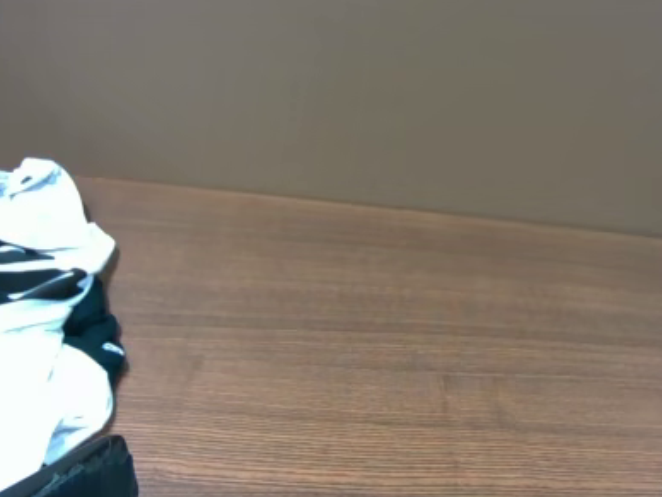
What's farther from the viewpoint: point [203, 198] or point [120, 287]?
point [203, 198]

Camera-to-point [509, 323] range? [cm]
43.8 cm

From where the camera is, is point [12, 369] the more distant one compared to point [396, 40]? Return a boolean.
false

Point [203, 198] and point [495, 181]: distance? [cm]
31.4 cm

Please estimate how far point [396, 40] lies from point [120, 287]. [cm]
33.2 cm

